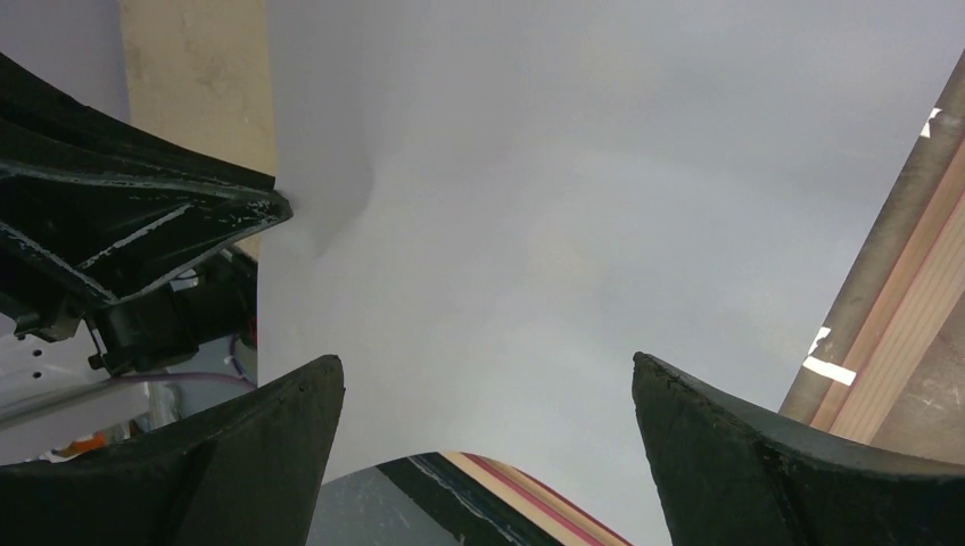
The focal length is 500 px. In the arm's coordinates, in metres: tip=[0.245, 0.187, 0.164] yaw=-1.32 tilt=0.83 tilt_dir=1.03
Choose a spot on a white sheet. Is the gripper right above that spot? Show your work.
White sheet: at (587, 175)
Spot straight below the gripper: (658, 272)
Offset right in the image ≈ -0.043 m
Offset up in the image ≈ 0.049 m
Image right, in the arm's axes = (cos(yaw), sin(yaw)) = (cos(-1.32), sin(-1.32)) = (0.248, -0.969)
Image up, in the arm's axes = (-sin(yaw), cos(yaw)) = (0.969, 0.248)
Move = offset right × image right + offset up × image up = -0.043 × (0.248, -0.969) + 0.049 × (0.969, 0.248) = (0.037, 0.054) m
Goal = tip + move = (0.245, 0.187) + (0.037, 0.054) = (0.282, 0.241) m
Distance to move = √(0.037² + 0.054²) = 0.065 m
Lined up (within 0.02 m)? 0.065 ≥ 0.02, so no
